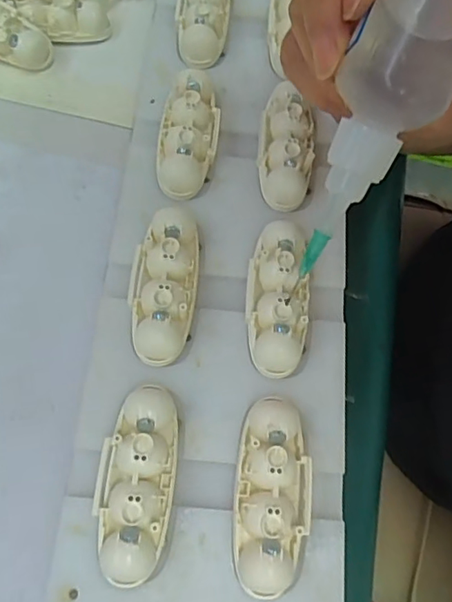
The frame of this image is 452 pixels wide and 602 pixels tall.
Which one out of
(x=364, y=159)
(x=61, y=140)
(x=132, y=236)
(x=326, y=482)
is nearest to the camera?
(x=364, y=159)

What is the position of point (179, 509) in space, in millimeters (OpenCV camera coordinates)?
(-17, 73, 193)

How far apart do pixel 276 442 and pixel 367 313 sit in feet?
0.276

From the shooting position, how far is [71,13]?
0.270 m

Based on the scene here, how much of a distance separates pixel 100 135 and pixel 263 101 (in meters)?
0.082

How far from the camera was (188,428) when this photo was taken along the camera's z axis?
201 mm

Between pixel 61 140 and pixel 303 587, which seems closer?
pixel 303 587

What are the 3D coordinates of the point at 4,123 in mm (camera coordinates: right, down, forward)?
(-109, -87, 261)

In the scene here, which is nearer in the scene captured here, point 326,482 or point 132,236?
point 326,482

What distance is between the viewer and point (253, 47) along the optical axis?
0.871ft

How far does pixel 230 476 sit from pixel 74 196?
0.145 m

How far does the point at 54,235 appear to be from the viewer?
24.4cm

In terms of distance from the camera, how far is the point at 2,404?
0.217 metres

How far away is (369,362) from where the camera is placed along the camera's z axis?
0.782 feet

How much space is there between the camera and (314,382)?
8.29 inches

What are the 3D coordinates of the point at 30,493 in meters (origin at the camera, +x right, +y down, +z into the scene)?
(-0.074, 0.072, 0.205)

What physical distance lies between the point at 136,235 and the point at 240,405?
82 millimetres

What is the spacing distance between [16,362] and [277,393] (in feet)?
0.356

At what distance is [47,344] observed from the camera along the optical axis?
228 mm

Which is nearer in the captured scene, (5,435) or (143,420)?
(143,420)

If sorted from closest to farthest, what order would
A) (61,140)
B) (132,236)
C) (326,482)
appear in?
(326,482), (132,236), (61,140)

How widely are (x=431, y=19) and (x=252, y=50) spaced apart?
0.134 metres

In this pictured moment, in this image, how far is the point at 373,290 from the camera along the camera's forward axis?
24.5 cm
